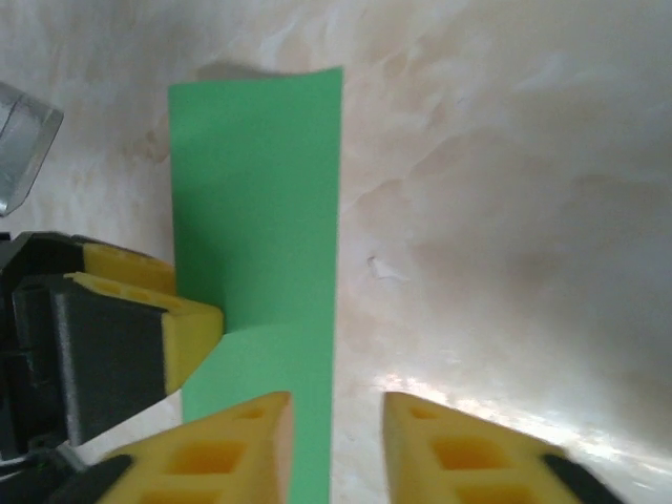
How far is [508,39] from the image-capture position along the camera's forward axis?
0.363 feet

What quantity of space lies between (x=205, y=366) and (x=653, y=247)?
0.641ft

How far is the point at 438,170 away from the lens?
12.8 centimetres

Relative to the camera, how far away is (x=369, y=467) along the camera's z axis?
159mm

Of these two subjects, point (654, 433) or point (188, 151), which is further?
point (188, 151)

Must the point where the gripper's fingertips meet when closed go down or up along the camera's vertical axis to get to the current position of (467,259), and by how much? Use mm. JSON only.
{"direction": "up", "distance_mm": 34}

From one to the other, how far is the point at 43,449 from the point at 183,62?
185 mm

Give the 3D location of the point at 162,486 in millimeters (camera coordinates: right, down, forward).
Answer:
(-25, 33, 58)

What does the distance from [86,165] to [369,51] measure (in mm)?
267

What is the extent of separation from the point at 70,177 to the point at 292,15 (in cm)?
27.3

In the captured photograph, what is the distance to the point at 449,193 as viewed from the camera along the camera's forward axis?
0.126 meters

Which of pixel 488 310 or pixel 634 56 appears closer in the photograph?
pixel 634 56

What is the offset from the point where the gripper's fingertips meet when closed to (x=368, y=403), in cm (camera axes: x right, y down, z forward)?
(1.1, 2.0, 6.2)

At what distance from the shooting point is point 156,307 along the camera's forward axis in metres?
0.158

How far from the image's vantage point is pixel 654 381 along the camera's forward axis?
9.7 centimetres

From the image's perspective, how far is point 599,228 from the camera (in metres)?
0.102

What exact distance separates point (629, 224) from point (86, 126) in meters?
0.342

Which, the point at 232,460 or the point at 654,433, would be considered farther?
the point at 654,433

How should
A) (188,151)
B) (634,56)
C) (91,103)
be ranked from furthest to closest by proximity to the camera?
(91,103) > (188,151) > (634,56)

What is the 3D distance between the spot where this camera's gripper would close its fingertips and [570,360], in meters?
0.064

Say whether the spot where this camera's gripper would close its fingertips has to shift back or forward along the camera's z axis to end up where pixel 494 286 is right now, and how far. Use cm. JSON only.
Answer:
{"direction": "forward", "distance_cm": 2.7}

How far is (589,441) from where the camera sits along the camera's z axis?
0.108 m

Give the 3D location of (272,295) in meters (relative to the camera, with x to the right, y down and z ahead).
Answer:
(-0.028, 0.017, 0.184)

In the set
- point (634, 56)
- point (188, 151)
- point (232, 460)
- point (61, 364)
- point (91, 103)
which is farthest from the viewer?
point (91, 103)

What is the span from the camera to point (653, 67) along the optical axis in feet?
0.301

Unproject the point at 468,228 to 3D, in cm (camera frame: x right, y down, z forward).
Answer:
(4.0, -0.8, 12.3)

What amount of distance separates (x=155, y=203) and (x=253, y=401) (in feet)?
0.647
